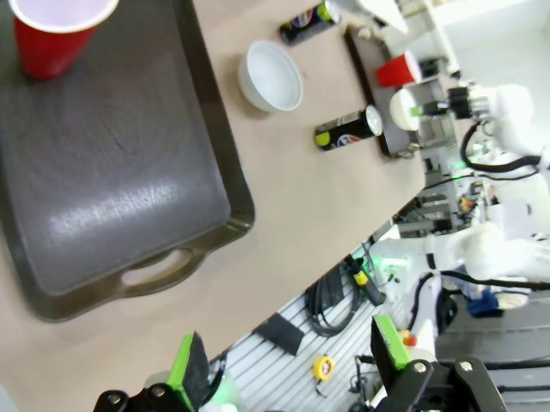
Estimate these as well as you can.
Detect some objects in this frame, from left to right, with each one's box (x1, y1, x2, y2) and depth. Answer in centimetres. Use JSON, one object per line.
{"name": "brown serving tray", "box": [0, 0, 254, 321], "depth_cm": 29.6}
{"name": "white bowl", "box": [238, 41, 302, 112], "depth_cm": 46.9}
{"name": "black soda can", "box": [279, 1, 341, 45], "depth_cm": 45.3}
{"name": "yellow tape measure", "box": [313, 355, 336, 381], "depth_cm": 69.8}
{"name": "black soda can", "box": [315, 105, 383, 151], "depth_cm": 48.7}
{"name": "brown serving tray", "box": [345, 26, 419, 158], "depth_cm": 80.5}
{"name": "red plastic cup", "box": [376, 51, 422, 88], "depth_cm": 74.1}
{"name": "white bowl", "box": [389, 88, 420, 131], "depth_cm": 74.7}

